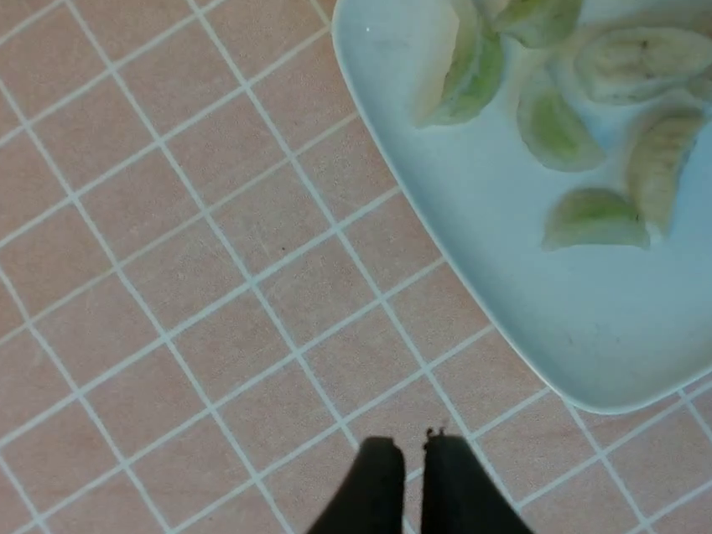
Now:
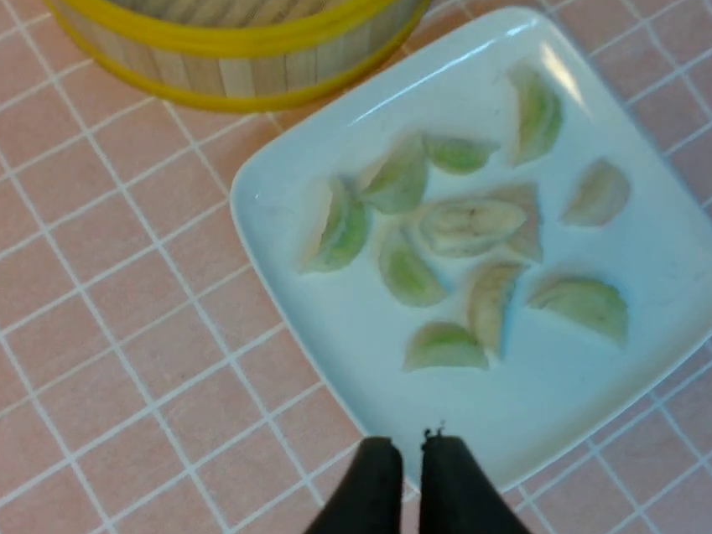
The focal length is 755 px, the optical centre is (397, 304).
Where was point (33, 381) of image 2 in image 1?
[116, 252]
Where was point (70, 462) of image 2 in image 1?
[165, 341]
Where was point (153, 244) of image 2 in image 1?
[240, 87]
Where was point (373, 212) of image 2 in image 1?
[512, 45]
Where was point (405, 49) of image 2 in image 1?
out of view
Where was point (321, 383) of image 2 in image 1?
[442, 260]
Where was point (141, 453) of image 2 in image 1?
[241, 335]
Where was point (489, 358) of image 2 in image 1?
[651, 234]
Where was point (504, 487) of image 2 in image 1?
[661, 392]
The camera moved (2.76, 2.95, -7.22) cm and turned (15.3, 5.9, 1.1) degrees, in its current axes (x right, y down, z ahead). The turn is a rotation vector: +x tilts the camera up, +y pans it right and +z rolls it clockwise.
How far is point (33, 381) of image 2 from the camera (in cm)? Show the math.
In image 1: (116, 252)
Lens distortion: small
Without the rotation = (116, 252) rotated by (-15.3, -5.9, -1.1) degrees = (18, 465)
Shift in y = 465 - 381 = 84 px
Pixels from centre = 465 - 304 = 161 px
Depth = (focal length × move down - pixels from centre × move ahead) / shift = (755 × 2.95 - 161 × (-7.22)) / 84 = (2227.25 - (-1162.42)) / 84 = 3389.67 / 84 = 40.4 cm
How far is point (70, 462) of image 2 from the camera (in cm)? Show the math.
In image 1: (165, 341)
Lens distortion: small
Without the rotation = (165, 341) rotated by (-15.3, -5.9, -1.1) degrees = (64, 563)
Shift in y = 563 - 462 = 101 px
Pixels from centre = 563 - 304 = 259 px
Depth = (focal length × move down - pixels from centre × move ahead) / shift = (755 × 2.95 - 259 × (-7.22)) / 101 = (2227.25 - (-1869.98)) / 101 = 4097.23 / 101 = 40.6 cm
